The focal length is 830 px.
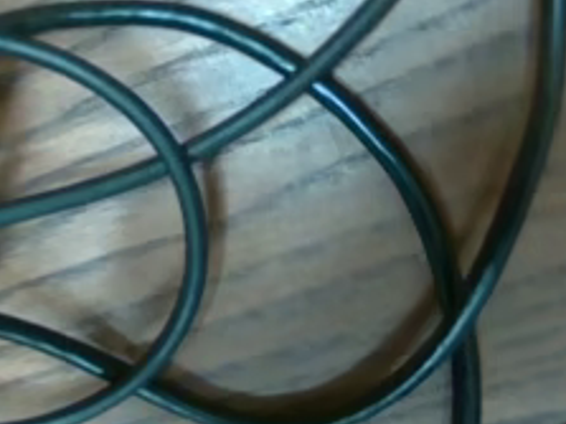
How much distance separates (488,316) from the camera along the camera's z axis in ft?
0.50

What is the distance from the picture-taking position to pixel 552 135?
0.469 ft

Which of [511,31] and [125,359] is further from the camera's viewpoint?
[125,359]

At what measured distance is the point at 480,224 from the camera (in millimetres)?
149

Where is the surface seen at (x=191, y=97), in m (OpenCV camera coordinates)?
(-0.017, -0.021, 0.152)

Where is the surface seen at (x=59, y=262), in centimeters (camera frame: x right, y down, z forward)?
(-4.4, 1.0, 16.1)

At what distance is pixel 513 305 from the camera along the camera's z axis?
151mm

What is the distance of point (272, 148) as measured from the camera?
0.498 ft

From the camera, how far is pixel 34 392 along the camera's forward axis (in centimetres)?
16.7

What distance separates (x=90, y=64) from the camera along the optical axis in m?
0.14

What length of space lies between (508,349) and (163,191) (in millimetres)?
69

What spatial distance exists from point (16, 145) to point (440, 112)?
0.08 m

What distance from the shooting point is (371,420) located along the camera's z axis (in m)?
0.16

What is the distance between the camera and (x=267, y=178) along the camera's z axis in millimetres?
153

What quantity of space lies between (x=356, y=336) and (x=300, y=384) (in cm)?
1.4

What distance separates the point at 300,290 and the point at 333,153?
26 mm

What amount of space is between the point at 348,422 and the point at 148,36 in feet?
0.26

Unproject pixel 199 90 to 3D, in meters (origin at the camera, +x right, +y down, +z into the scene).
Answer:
(-0.016, -0.023, 0.152)

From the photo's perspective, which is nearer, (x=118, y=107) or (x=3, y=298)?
(x=118, y=107)

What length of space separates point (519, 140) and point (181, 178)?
2.33 inches
